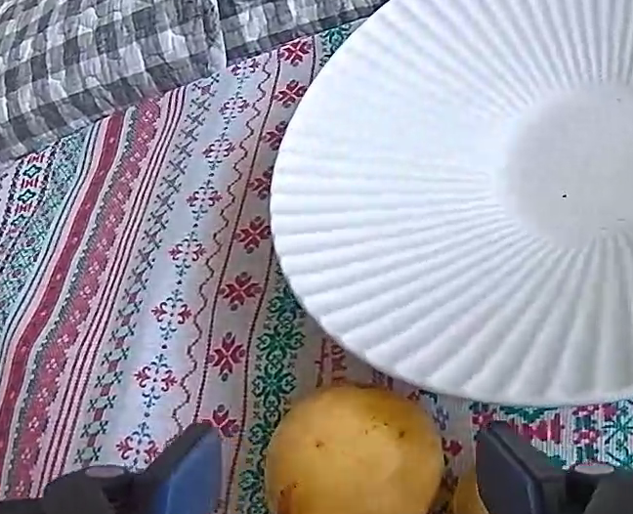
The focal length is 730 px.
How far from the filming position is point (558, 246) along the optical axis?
220 mm

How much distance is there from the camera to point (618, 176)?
0.740 feet

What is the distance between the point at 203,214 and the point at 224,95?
0.082 m

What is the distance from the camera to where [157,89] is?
40.9cm

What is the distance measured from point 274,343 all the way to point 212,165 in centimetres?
11.4

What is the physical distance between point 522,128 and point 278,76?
14.9cm

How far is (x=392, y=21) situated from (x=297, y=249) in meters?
0.115

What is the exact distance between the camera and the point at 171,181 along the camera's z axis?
35.3cm

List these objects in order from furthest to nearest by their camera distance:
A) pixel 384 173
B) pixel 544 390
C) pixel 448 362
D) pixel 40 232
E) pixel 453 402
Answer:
1. pixel 40 232
2. pixel 384 173
3. pixel 453 402
4. pixel 448 362
5. pixel 544 390

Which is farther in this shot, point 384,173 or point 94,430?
point 94,430

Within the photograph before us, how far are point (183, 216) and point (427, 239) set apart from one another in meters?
0.136

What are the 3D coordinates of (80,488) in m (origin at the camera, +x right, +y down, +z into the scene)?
(-0.032, 0.031, 0.090)

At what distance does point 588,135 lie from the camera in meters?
0.241

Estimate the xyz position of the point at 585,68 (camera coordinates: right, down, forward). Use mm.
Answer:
(100, -71, 252)

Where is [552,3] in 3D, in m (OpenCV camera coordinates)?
(0.092, -0.100, 0.263)

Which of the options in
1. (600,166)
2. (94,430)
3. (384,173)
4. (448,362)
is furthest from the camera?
(94,430)

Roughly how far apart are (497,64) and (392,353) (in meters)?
0.137

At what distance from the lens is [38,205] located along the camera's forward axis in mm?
425

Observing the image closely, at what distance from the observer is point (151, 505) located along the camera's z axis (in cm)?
10.3

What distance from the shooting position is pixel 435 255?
225mm

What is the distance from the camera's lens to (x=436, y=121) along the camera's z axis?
0.266 m

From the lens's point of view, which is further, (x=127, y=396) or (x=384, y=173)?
(x=127, y=396)
